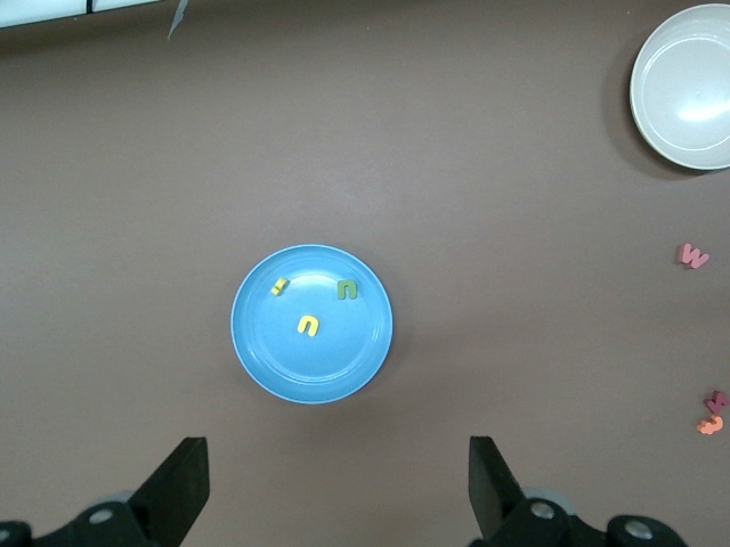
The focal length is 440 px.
(1) I want to know how far the spot at (497, 481) is from the camera.
1. 20.3 centimetres
2. 11.9 centimetres
Solution: 2
(2) how far away is the spot at (157, 270) from the camera in this shot
1. 55.7 centimetres
2. 155.2 centimetres
3. 93.0 centimetres
Solution: 1
(3) what is distance of the spot at (24, 319) to the camera
1. 55.8 centimetres
2. 111.5 centimetres
3. 222.9 centimetres
Solution: 1
(4) More than 100 centimetres between the camera and the spot at (341, 455)?
1. Yes
2. No
Solution: 2
(5) the depth at the spot at (484, 82)?
1. 55.1 centimetres
2. 87.1 centimetres
3. 217.2 centimetres
4. 137.5 centimetres
Solution: 1
(6) From where this photo was taken, how far away is the spot at (600, 58)?
1. 34.2 centimetres
2. 55.2 centimetres
Solution: 2
(7) What depth does the camera see the spot at (347, 333) at?
1. 55.9 centimetres
2. 107.8 centimetres
3. 208.0 centimetres
4. 401.2 centimetres
Solution: 1
